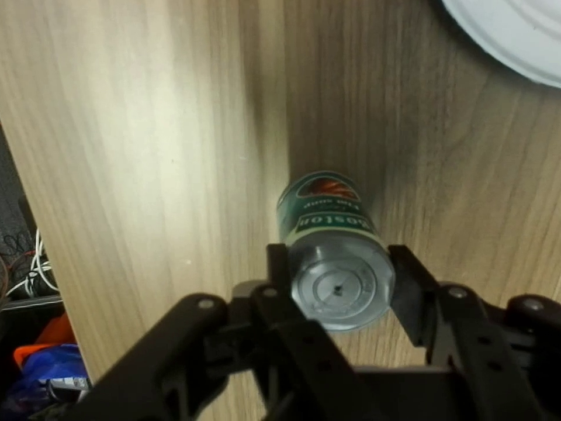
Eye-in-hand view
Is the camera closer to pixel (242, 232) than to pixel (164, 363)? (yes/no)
No
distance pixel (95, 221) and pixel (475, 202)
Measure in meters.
0.194
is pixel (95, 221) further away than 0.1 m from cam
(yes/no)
Yes
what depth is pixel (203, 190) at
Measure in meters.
0.211
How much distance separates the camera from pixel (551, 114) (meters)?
0.205
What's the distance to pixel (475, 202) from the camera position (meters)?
0.224
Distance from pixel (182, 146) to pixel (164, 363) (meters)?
0.126
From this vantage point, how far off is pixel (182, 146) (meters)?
0.200
